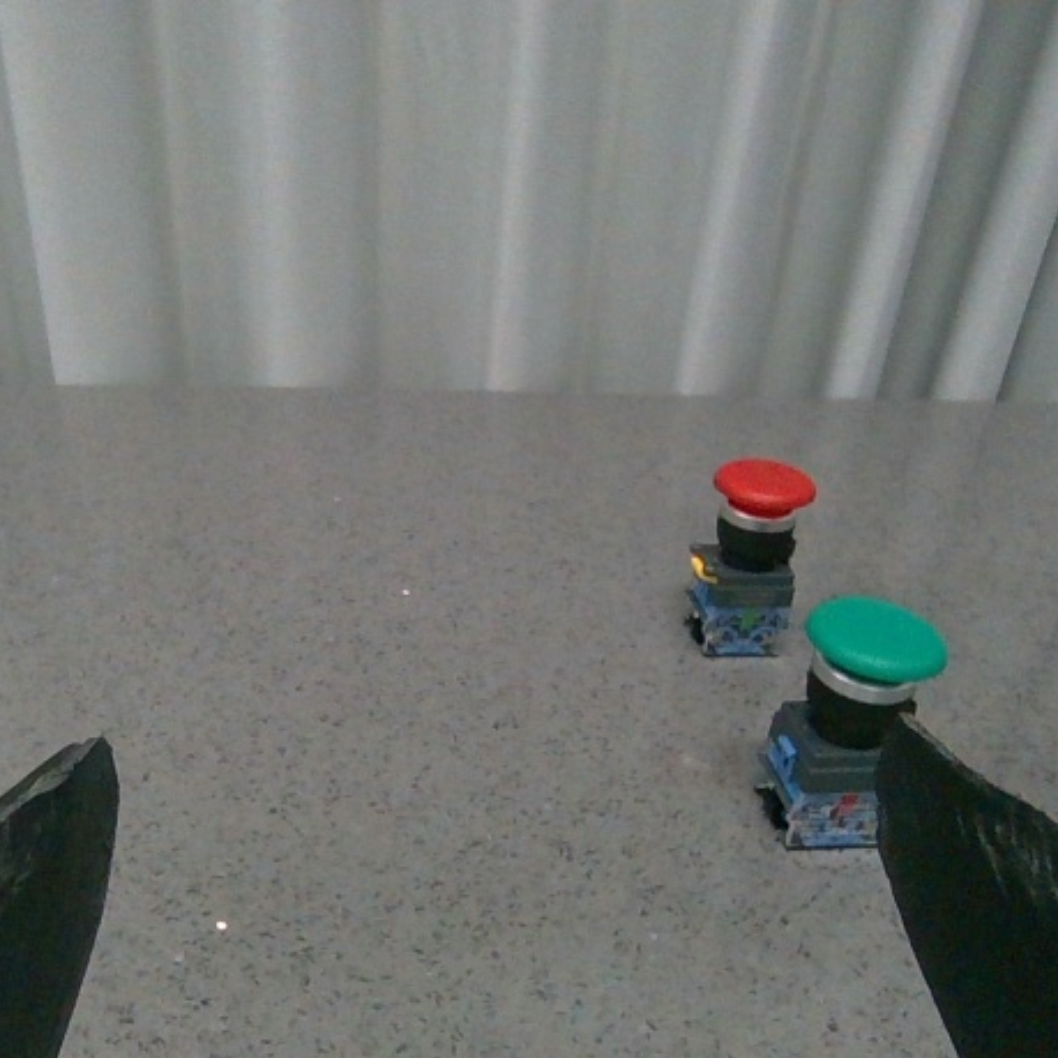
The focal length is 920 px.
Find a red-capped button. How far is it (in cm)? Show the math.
Location: (768, 489)
Endpoints: (720, 488), (814, 488)
Apparent size = 814 - 720 = 94 px
Actual size: about 3.5 cm
Depth = focal length * actual size / apparent size = 920 * 3.5 / 94 = 34.3 cm
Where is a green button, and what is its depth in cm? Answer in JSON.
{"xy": [865, 635], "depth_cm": 27.3}
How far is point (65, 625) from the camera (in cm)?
40.6
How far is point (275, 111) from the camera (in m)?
0.60
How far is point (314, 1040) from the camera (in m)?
0.24
